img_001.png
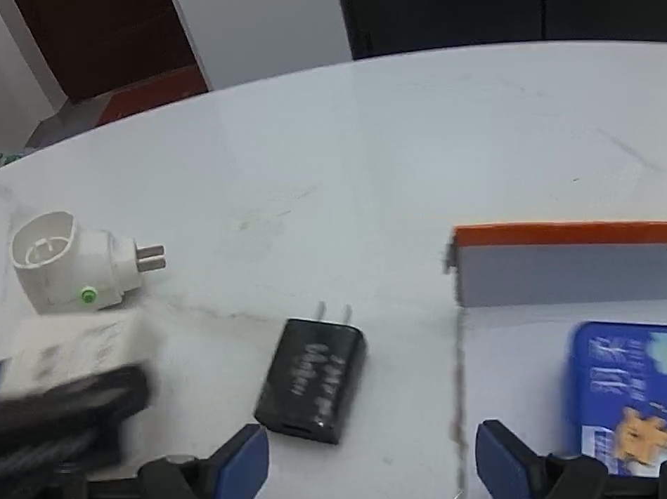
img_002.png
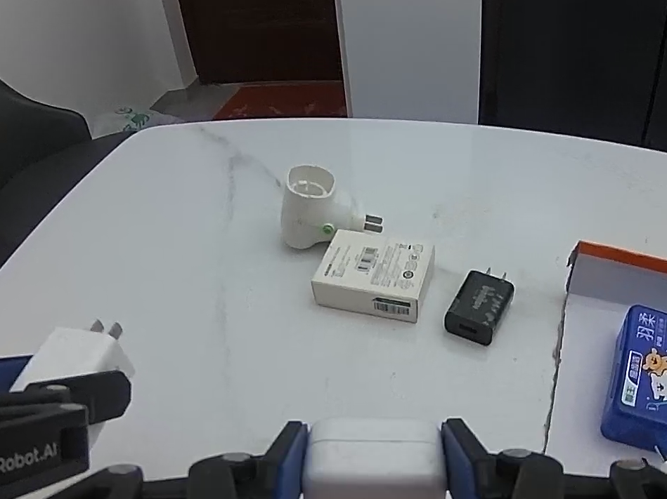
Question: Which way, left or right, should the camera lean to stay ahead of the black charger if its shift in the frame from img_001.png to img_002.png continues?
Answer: right

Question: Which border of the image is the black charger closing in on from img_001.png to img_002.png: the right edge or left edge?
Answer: right edge

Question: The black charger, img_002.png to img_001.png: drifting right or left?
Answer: left

